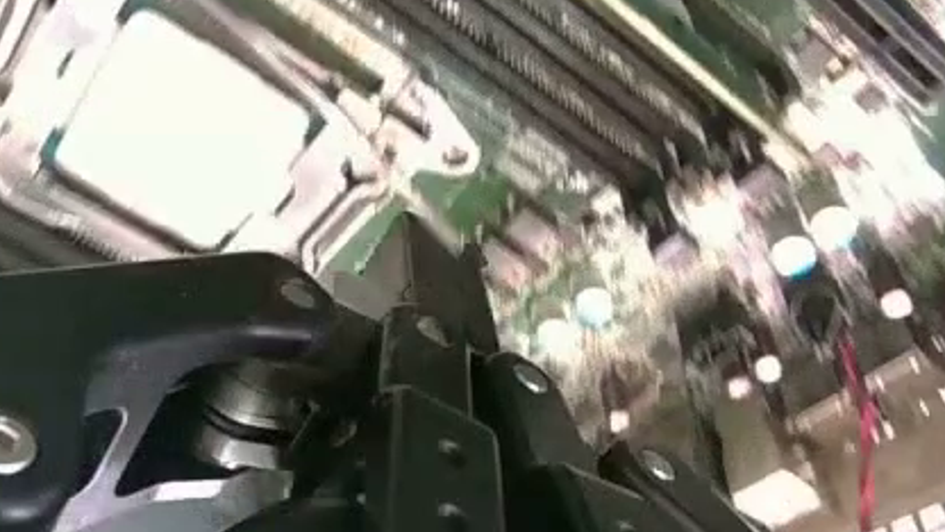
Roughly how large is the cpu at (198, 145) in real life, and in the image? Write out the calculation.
Actual size ≈ 4.4 cm
Edges: (91, 81), (282, 195)
Size in the image = √((282 - 91)² + (195 - 81)²) = 222 px
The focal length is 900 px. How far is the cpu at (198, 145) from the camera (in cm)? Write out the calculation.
Distance from the camera = focal length × actual size / size in the image = 900 × 4.4 / 222 = 17.8 cm
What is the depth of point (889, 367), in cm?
19.2
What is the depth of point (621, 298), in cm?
20.8
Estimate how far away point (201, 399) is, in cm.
11.2
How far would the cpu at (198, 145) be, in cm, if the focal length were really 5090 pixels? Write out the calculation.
Distance from the camera = focal length × actual size / size in the image = 5090 × 4.4 / 222 = 100.9 cm
